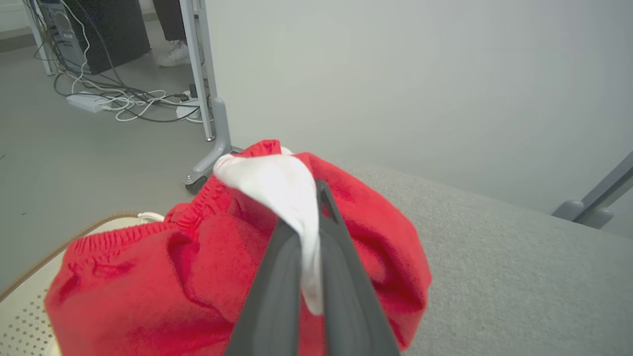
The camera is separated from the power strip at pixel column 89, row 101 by 102.1 centimeters.
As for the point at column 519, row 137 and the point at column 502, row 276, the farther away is the point at column 519, row 137.
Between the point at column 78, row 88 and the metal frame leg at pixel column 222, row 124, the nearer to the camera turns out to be the metal frame leg at pixel column 222, row 124.
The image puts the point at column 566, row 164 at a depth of 49.1 centimeters.
